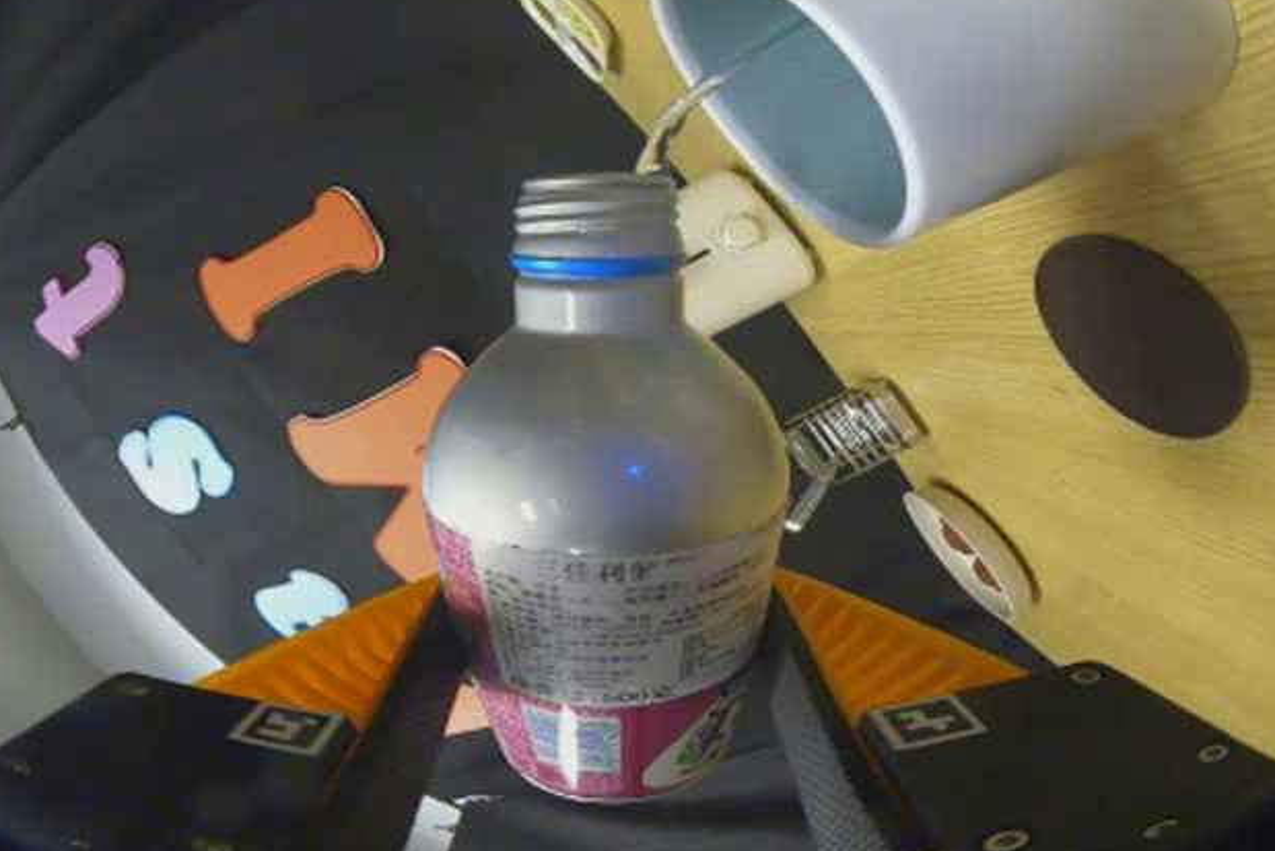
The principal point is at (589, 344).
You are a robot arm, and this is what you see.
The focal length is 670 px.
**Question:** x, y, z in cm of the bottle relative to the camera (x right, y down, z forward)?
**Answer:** (0.2, 1.8, 9.5)

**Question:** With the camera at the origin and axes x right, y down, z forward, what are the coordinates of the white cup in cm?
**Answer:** (5.4, -5.2, 7.4)

